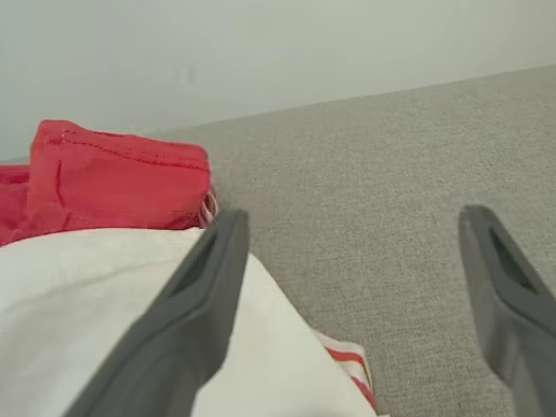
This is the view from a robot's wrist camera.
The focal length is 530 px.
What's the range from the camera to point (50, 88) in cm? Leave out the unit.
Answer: 69.2
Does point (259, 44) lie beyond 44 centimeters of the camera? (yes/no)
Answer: Yes.
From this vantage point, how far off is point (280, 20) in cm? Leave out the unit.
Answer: 62.5
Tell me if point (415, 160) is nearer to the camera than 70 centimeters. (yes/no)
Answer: Yes.
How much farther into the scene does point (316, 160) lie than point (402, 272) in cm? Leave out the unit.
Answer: 11.3
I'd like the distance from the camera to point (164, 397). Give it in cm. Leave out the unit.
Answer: 7.4
